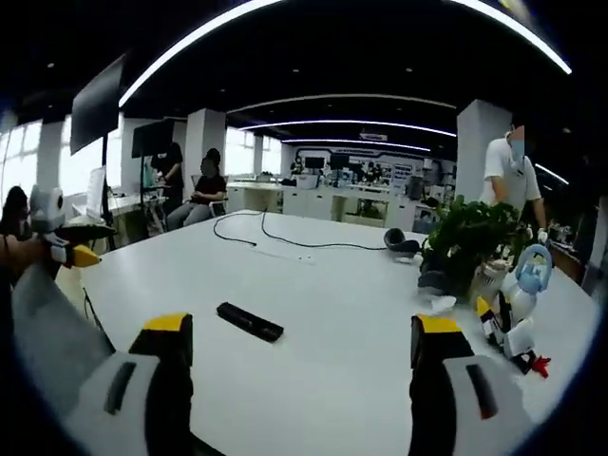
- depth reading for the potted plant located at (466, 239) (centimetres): 39.4
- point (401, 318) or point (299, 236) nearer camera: point (401, 318)
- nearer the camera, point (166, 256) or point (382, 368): point (382, 368)
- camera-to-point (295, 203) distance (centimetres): 302.9
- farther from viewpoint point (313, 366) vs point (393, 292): point (393, 292)
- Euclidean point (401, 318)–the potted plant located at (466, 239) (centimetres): 27.4
